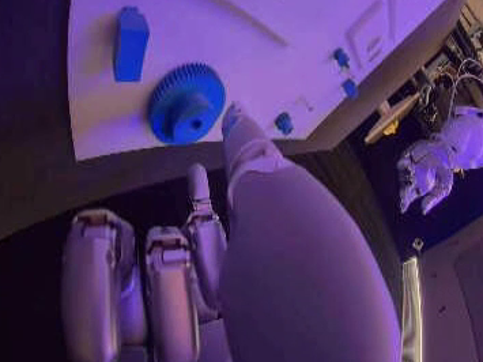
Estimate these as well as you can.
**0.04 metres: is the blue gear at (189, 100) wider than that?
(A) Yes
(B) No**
(A)

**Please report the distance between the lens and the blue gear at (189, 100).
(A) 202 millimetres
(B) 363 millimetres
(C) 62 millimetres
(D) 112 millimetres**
(D)

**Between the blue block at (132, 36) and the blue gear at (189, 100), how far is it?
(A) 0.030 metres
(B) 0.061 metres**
(B)

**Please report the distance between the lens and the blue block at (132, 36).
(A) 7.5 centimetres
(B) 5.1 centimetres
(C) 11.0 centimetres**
(B)

